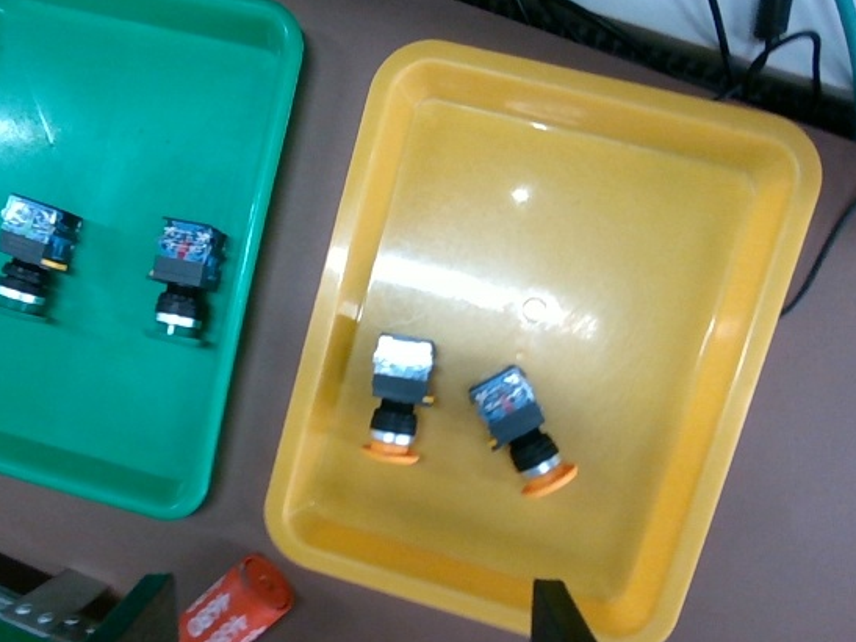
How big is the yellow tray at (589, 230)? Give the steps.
Physical span ≈ 33.2 cm
Opposite edges: (471, 615), (609, 80)
Apparent span = sqrt((609 - 471)^2 + (615 - 80)^2) = 553 px
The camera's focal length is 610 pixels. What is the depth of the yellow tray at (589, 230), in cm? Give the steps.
Distance from the camera = focal length * physical span / apparent span = 610 * 33.2 / 553 = 36.6 cm
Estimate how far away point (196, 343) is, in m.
0.407
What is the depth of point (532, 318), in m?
0.386
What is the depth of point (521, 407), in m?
0.364
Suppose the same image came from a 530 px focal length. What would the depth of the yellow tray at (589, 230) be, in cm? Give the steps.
Distance from the camera = focal length * physical span / apparent span = 530 * 33.2 / 553 = 31.8 cm
